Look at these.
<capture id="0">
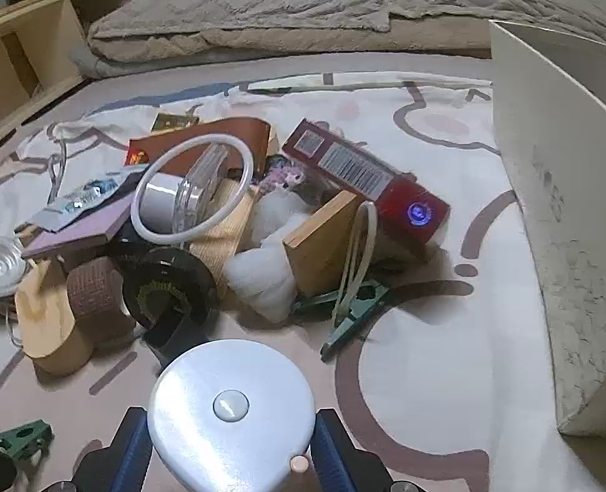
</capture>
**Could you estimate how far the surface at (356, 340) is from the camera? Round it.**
roughly 18 cm

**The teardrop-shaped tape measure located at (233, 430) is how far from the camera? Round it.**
roughly 10 cm

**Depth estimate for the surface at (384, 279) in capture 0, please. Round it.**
roughly 21 cm

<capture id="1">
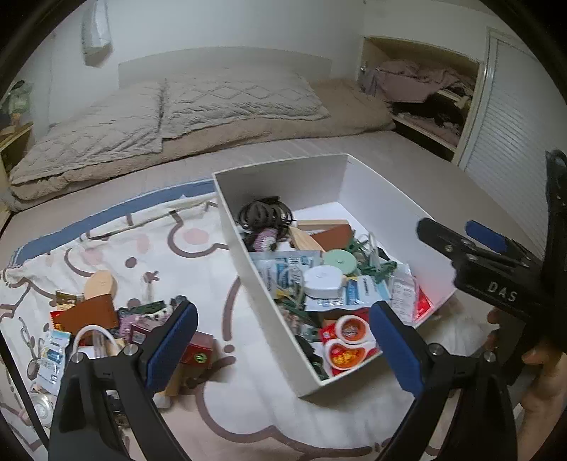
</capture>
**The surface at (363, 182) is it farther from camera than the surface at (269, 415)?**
yes

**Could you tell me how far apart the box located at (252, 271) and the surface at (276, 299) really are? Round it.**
roughly 10 cm

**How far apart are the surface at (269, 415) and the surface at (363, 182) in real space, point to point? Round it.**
roughly 39 cm

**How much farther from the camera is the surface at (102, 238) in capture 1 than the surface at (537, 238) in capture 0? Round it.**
11 cm

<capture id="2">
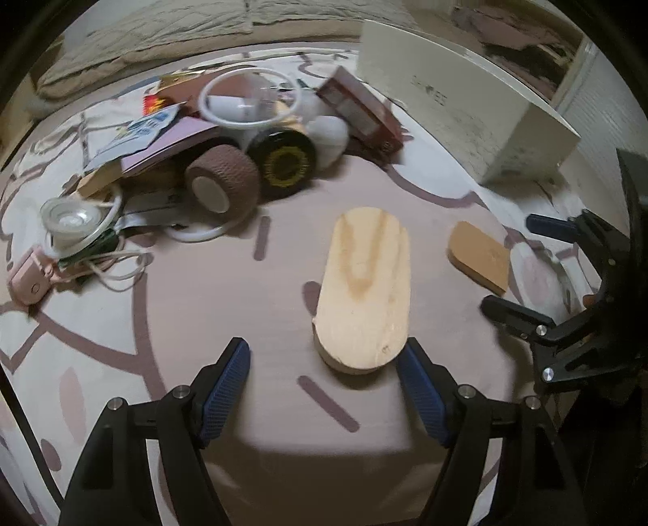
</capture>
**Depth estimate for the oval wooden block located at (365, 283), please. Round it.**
roughly 11 cm

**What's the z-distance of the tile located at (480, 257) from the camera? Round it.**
roughly 15 cm

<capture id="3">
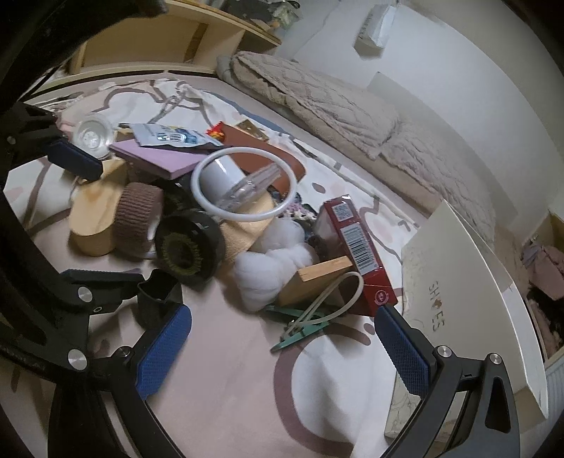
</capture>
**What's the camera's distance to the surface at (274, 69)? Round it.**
roughly 65 cm

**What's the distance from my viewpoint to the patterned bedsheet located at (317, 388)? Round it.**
roughly 12 cm

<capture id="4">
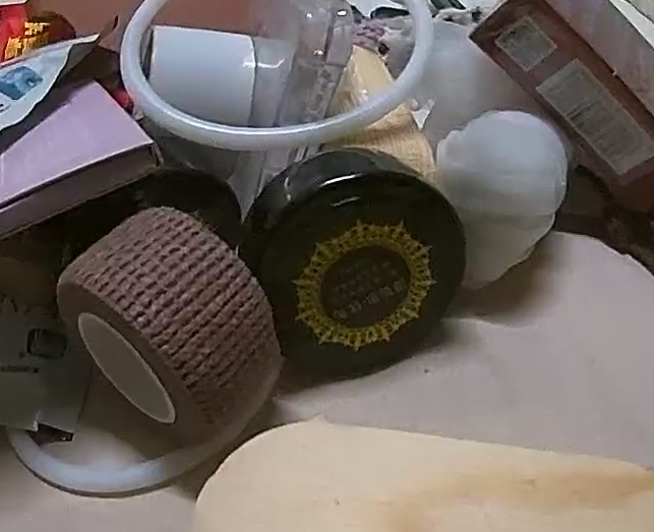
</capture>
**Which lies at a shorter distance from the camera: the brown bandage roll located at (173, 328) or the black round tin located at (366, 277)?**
the brown bandage roll

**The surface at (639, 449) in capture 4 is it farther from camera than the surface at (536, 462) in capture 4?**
yes

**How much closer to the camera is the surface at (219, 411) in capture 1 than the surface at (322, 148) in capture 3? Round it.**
42 cm

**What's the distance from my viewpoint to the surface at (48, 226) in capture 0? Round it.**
roughly 22 cm

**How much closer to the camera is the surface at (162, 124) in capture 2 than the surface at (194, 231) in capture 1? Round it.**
24 cm

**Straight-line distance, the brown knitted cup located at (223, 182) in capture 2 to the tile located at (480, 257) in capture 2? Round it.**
roughly 17 cm

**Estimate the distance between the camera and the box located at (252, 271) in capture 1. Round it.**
roughly 19 cm

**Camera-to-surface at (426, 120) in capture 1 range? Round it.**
roughly 88 cm

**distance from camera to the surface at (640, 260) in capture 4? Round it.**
roughly 16 cm

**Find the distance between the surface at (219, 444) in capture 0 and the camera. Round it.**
roughly 9 cm

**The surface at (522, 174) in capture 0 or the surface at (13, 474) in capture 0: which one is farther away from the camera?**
the surface at (522, 174) in capture 0

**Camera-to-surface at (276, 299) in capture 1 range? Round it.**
roughly 28 cm

